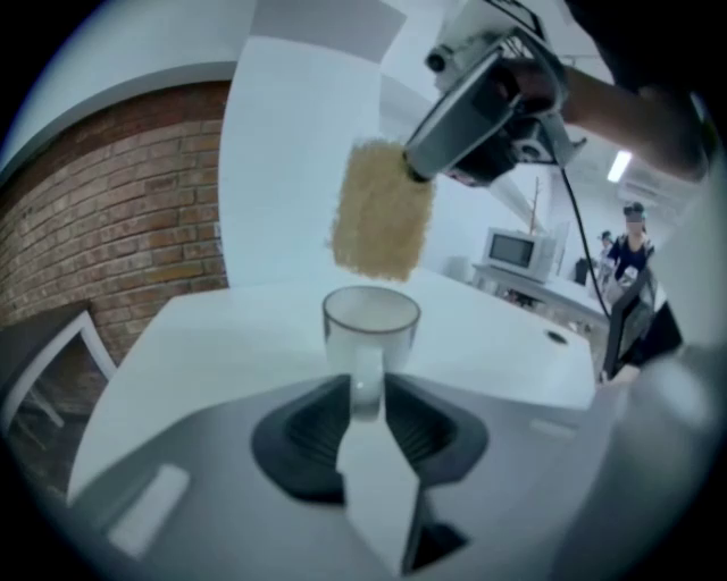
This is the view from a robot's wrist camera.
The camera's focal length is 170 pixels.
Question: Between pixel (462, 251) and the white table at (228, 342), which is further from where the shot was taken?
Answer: Pixel (462, 251).

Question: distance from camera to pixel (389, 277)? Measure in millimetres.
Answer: 121 millimetres.

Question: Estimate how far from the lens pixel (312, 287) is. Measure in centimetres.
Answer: 40.0 centimetres.

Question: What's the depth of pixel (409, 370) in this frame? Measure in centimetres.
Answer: 18.8 centimetres.

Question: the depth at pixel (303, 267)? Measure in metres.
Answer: 0.444 metres.

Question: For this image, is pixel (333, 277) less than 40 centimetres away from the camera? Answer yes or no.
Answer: No.

